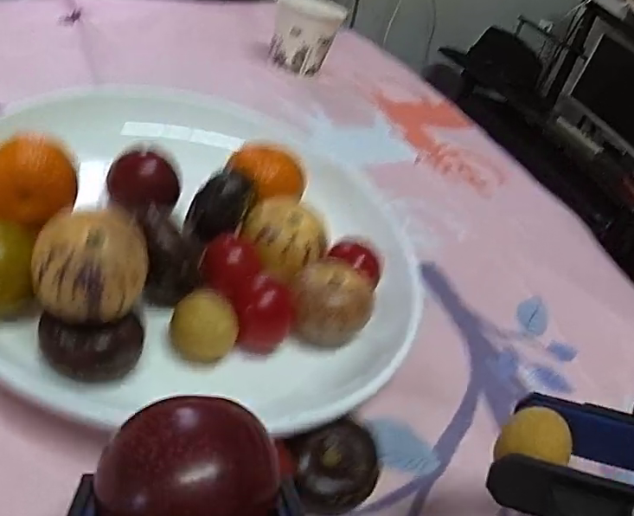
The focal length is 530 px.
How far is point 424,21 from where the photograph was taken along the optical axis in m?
1.37

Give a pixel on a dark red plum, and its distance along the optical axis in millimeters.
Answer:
(188, 480), 89 millimeters

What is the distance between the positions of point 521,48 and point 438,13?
0.817 feet

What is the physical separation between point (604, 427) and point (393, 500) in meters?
0.10

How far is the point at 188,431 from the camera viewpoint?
0.10m

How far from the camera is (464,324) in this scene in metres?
0.32

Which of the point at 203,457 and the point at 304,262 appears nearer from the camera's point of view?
the point at 203,457

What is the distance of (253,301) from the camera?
0.22 meters

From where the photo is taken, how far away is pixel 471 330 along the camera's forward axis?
0.32m

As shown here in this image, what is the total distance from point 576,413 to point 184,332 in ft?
0.50

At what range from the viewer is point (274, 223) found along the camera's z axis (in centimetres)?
25.8

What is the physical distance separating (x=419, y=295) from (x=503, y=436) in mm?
120

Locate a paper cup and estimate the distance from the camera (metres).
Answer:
(304, 32), 0.496 metres

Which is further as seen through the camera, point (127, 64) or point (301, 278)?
point (127, 64)

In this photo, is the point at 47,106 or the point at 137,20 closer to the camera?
the point at 47,106

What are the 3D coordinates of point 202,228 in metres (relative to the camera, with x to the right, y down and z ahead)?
(-0.054, -0.014, 0.252)

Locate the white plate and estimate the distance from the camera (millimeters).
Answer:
[391, 355], 230 millimeters

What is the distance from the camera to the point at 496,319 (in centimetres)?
34.1

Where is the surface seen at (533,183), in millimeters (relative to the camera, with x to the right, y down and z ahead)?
(230, -84, 527)

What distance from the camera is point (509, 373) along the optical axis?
12.03 inches
